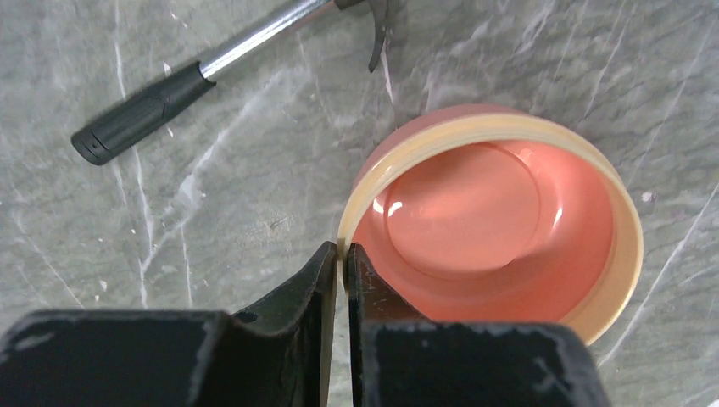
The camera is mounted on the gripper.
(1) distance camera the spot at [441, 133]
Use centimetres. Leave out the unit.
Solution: 12.3
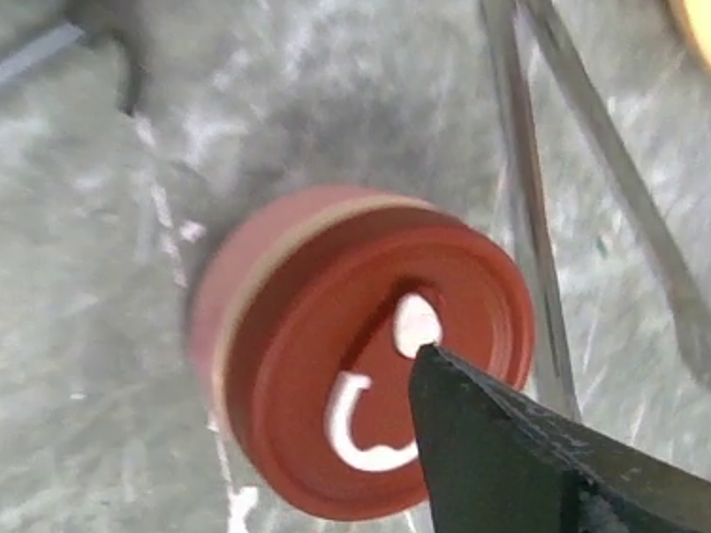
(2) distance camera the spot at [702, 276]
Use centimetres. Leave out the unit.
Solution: 45.4
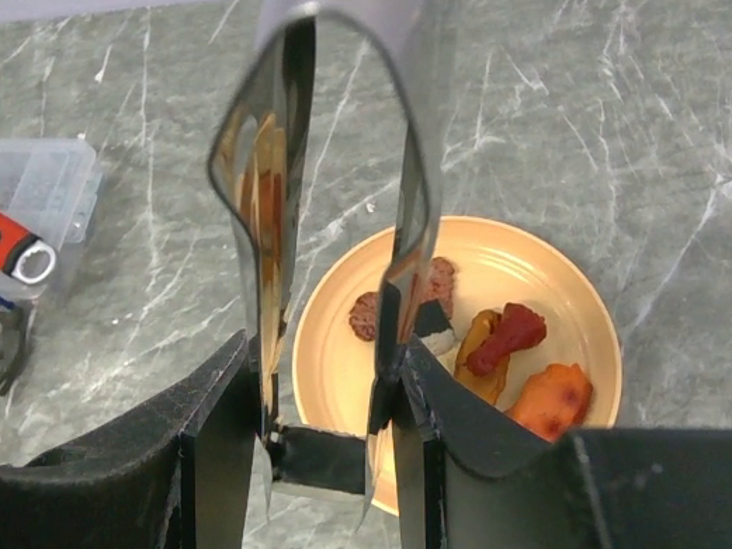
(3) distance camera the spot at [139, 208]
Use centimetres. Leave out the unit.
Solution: 49.1
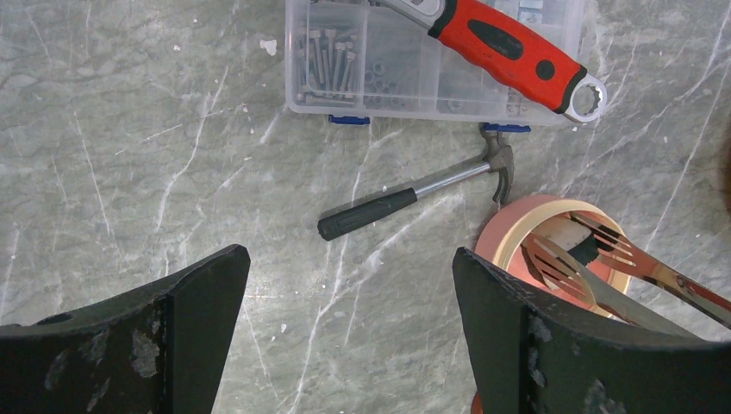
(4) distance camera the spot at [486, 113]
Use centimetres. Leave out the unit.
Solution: 26.0
